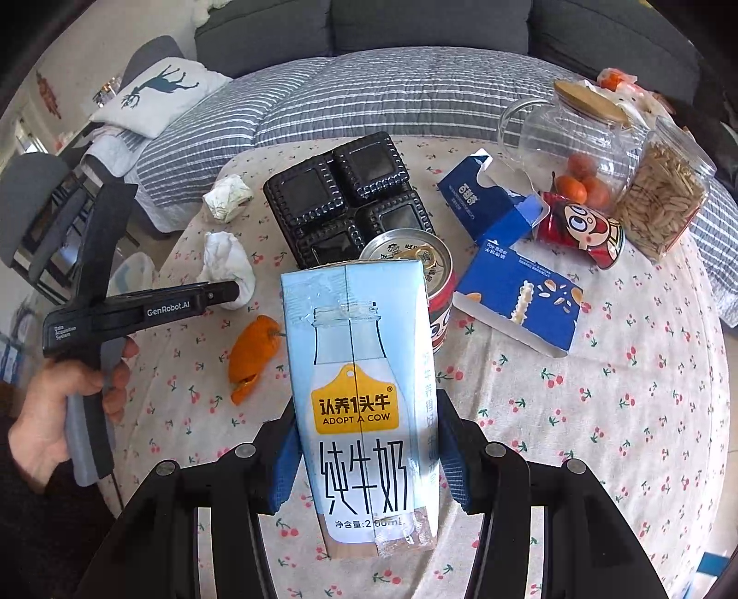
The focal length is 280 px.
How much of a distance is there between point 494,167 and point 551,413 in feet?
0.716

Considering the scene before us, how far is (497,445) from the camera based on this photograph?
0.253ft

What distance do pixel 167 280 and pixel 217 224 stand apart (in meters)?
0.101

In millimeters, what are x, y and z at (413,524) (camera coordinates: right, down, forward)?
(16, 76, 88)

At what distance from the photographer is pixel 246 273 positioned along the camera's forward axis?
0.258 m

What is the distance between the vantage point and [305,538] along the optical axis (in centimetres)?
15.6

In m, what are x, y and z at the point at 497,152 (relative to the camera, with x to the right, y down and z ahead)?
(0.159, -0.215, 0.283)

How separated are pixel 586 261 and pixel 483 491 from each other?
0.251 meters

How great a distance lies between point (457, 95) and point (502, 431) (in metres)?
0.413

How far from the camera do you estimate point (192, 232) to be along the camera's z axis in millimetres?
336

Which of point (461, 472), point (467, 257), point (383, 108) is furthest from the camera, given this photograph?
point (383, 108)

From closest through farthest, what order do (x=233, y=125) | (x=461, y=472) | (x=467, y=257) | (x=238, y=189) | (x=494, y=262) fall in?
(x=461, y=472) → (x=494, y=262) → (x=467, y=257) → (x=238, y=189) → (x=233, y=125)

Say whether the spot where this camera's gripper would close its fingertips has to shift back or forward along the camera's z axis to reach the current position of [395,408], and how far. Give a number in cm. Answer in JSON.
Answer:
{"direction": "back", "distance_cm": 3.8}

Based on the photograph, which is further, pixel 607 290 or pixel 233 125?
pixel 233 125

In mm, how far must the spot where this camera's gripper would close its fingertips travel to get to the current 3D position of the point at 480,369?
95

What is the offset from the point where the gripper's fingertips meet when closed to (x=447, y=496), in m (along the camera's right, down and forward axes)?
(0.047, 0.074, 0.024)

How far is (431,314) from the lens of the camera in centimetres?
14.0

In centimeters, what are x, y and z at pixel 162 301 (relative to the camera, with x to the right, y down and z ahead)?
(-13.1, -1.4, 14.3)

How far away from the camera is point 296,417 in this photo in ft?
0.302

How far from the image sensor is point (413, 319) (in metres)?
0.093

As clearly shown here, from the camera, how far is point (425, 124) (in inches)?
12.61

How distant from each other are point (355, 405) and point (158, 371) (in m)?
0.265

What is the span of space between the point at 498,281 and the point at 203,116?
0.712 meters

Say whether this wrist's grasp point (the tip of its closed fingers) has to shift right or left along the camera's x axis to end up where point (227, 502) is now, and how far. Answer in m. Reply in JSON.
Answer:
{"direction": "left", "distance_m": 0.037}

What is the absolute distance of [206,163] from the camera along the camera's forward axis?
0.453 metres

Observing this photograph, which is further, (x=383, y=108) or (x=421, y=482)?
(x=383, y=108)

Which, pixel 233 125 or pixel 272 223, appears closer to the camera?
pixel 272 223
